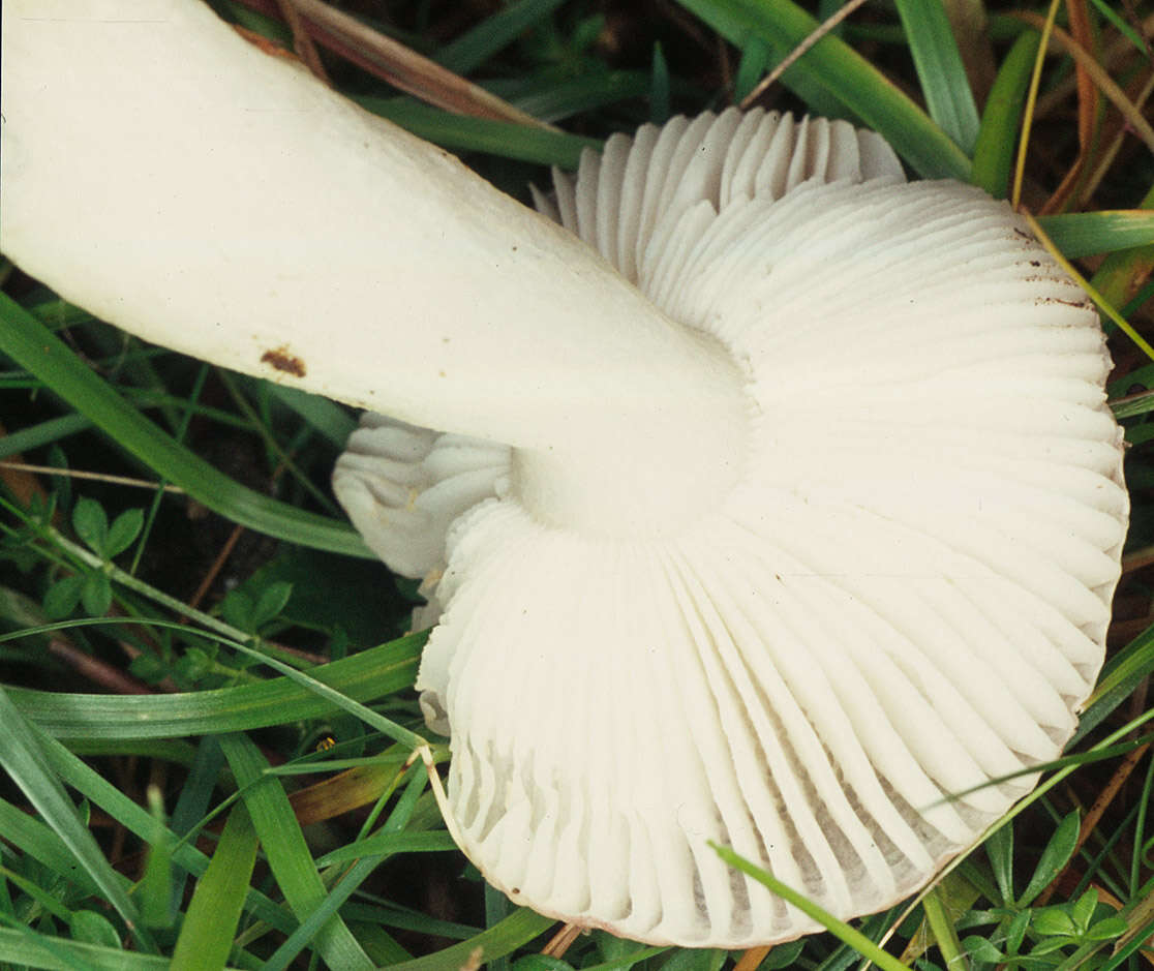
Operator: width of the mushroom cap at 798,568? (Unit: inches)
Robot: 2.3 inches
